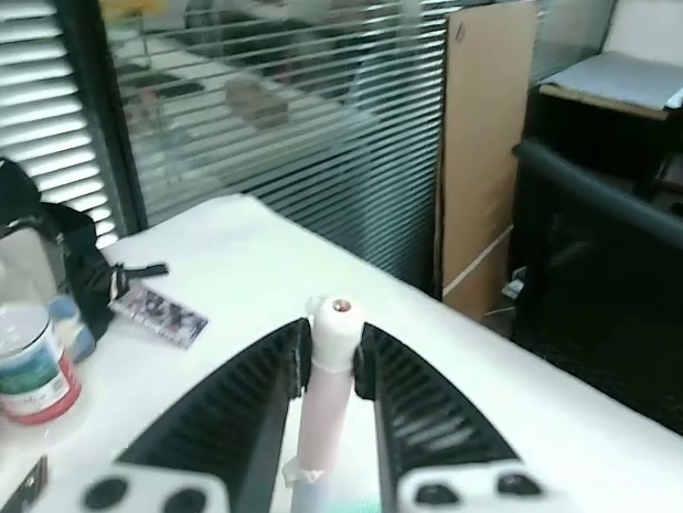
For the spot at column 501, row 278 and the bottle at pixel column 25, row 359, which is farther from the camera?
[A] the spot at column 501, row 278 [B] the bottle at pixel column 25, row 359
[A] the spot at column 501, row 278
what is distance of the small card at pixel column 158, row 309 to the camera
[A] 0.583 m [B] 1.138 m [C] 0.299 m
[A] 0.583 m
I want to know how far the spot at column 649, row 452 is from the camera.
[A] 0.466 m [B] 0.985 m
[A] 0.466 m
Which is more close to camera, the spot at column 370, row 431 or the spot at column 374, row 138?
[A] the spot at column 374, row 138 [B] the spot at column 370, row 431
[B] the spot at column 370, row 431
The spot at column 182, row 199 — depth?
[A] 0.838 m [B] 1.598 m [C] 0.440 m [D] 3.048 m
[A] 0.838 m
